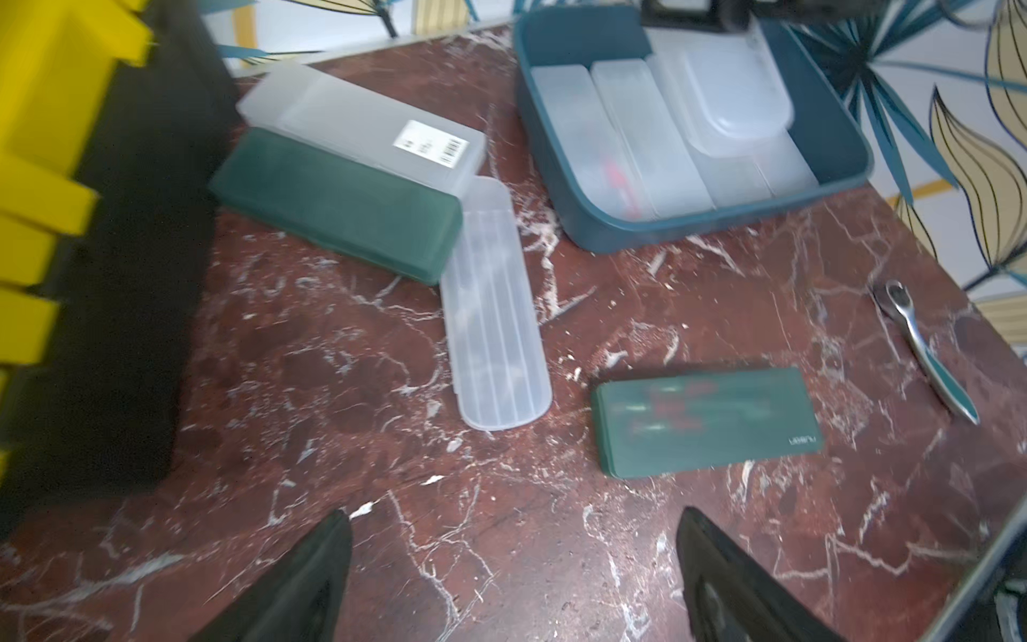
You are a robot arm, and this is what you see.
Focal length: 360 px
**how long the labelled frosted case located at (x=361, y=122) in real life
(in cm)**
21.9

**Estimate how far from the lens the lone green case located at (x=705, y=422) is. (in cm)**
30.1

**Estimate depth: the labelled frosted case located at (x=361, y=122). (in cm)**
32.6

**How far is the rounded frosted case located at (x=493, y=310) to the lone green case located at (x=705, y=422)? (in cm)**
19.8

